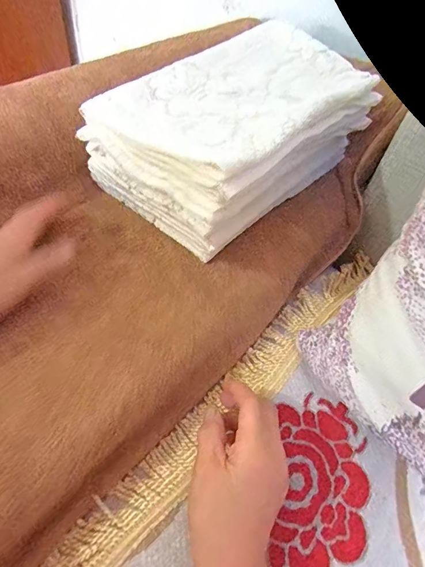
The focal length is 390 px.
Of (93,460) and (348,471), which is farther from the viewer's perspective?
(348,471)

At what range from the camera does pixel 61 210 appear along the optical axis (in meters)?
0.427

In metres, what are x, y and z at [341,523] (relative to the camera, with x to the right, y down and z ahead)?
(0.109, 0.202, 0.328)

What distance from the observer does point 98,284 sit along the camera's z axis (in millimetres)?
401

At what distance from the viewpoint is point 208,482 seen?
0.291m

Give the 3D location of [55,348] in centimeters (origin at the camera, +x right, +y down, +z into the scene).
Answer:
(-14.1, 5.8, 35.0)

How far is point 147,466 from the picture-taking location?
36.0 centimetres

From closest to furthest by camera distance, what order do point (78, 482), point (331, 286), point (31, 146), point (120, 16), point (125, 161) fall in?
point (78, 482), point (125, 161), point (31, 146), point (331, 286), point (120, 16)

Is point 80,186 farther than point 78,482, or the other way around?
point 80,186

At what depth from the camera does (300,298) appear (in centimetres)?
48.8

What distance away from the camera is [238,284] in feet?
1.404

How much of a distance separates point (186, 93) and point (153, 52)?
0.681 feet

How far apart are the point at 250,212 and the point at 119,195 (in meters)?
0.170

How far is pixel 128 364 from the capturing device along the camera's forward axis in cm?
35.2

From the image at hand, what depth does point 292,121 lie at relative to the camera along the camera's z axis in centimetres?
40.0

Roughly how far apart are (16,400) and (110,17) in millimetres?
1333

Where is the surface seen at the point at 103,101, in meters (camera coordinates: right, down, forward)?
(-0.117, -0.195, 0.418)

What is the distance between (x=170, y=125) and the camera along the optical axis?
395 mm

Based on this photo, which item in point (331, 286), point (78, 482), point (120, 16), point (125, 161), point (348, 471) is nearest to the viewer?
point (78, 482)

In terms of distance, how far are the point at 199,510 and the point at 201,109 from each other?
0.386 metres

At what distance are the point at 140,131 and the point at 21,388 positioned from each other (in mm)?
259

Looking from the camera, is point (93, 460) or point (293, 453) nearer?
point (93, 460)

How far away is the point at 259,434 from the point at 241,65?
440 millimetres
